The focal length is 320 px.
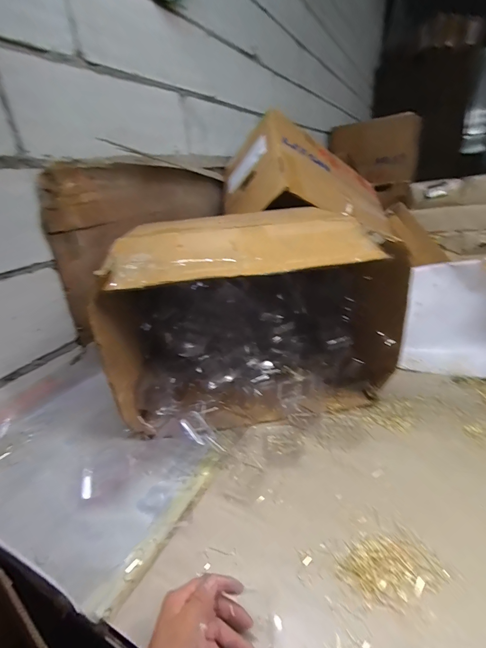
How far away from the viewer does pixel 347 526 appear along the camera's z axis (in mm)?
469

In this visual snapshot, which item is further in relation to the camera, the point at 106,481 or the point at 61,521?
the point at 106,481

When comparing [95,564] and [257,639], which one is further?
[95,564]

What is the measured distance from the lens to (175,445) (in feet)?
2.182

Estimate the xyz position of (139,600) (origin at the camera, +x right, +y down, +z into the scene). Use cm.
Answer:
(-13.2, 35.2, 41.2)

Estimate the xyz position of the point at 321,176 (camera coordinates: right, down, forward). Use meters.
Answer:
(0.267, -0.500, 1.097)

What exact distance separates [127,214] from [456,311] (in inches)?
38.01

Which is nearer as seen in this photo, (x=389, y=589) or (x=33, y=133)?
(x=389, y=589)

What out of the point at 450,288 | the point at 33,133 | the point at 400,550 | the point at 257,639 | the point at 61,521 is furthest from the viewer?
the point at 450,288

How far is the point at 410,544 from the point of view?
44.2cm

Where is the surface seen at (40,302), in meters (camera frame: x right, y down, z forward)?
(-0.492, -0.051, 0.785)

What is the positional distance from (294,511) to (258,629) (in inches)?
6.32

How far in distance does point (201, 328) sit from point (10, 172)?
531 millimetres

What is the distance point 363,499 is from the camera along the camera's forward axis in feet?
1.669

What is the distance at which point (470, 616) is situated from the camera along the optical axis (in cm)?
36.4

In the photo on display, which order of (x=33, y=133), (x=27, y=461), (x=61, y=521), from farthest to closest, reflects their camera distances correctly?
(x=33, y=133), (x=27, y=461), (x=61, y=521)

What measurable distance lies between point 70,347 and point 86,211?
0.358 m

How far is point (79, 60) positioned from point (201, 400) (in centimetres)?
83.8

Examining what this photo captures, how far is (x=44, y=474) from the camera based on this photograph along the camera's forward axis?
0.606 meters

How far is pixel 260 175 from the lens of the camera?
104.4 cm

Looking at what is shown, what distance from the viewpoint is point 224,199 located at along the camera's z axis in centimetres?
129.8

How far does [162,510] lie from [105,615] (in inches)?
5.60

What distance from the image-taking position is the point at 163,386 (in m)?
0.734
